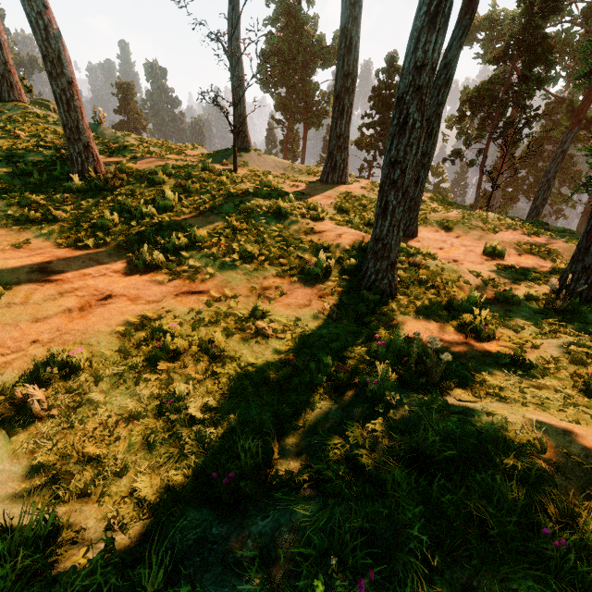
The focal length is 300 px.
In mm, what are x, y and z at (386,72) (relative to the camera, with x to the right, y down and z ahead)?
(11235, -27829, 36875)

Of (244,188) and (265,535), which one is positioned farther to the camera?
(244,188)

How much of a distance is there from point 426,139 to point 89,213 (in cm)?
1068

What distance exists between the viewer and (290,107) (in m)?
50.4

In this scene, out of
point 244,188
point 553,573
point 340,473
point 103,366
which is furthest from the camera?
point 244,188

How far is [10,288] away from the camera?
219 inches

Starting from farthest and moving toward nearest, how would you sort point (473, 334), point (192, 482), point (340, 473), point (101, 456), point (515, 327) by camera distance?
1. point (515, 327)
2. point (473, 334)
3. point (101, 456)
4. point (192, 482)
5. point (340, 473)

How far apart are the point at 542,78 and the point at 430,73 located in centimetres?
3592

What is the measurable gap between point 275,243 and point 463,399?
20.4 feet

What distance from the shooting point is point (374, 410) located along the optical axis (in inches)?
129

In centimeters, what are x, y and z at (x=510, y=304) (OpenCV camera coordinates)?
(489, 20, 675)

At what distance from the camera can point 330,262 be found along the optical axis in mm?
7395

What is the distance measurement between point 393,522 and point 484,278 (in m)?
7.67

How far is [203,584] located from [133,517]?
1.26 meters

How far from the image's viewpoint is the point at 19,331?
4.75 meters

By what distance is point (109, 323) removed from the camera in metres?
5.15

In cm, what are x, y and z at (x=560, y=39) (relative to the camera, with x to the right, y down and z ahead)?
(3956, -3845, 4434)

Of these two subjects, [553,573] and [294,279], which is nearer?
[553,573]

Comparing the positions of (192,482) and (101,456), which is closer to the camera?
(192,482)

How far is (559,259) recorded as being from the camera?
10.4 meters

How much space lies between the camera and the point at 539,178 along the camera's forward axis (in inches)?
2012

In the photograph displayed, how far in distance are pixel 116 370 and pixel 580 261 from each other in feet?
32.6

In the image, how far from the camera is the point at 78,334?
4.83m
